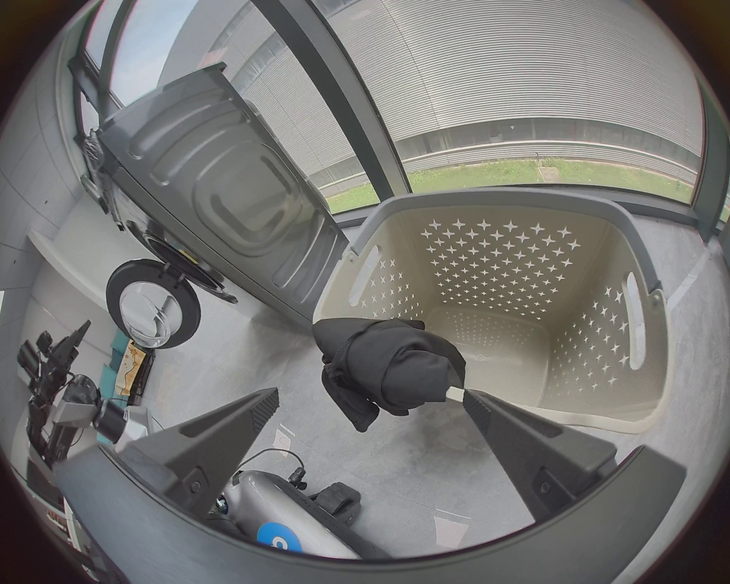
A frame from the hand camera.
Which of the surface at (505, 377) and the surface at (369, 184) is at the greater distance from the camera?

the surface at (369, 184)

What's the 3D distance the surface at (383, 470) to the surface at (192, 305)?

89.7 centimetres

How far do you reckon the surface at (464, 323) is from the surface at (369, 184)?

69.3 centimetres

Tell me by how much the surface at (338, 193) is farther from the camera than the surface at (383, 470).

53.5 centimetres

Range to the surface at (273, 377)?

68.8 centimetres

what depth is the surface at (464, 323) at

48.5 centimetres

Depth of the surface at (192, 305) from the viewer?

65.7 centimetres

